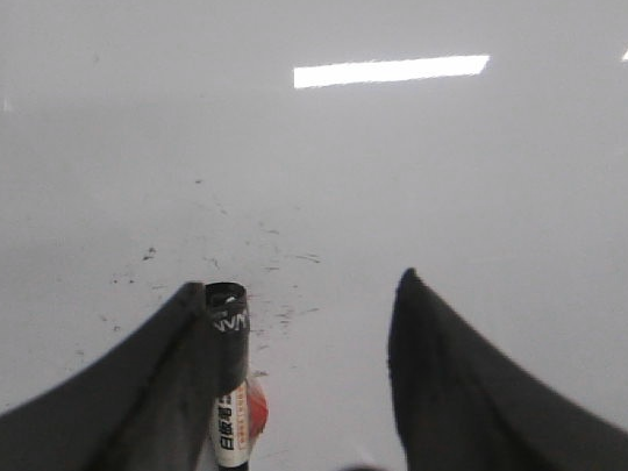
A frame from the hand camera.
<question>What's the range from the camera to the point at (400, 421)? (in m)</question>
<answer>Approx. 0.116 m.</answer>
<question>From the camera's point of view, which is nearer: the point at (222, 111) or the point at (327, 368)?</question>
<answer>The point at (222, 111).</answer>
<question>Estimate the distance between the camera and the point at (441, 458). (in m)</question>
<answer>Approx. 0.094 m.</answer>
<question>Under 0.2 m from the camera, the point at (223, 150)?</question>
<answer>No.</answer>
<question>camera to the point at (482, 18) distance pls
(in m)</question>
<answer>Approx. 0.259 m.</answer>
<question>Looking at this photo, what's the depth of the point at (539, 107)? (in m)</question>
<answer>Approx. 0.275 m.</answer>
